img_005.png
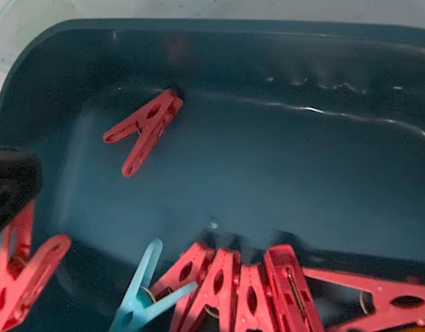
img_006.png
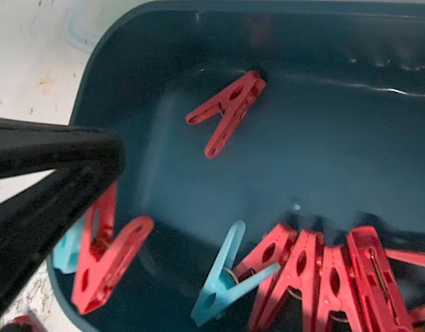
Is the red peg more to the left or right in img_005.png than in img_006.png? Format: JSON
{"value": "left"}

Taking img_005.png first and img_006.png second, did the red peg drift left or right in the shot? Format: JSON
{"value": "right"}

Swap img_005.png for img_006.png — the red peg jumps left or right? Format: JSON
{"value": "right"}

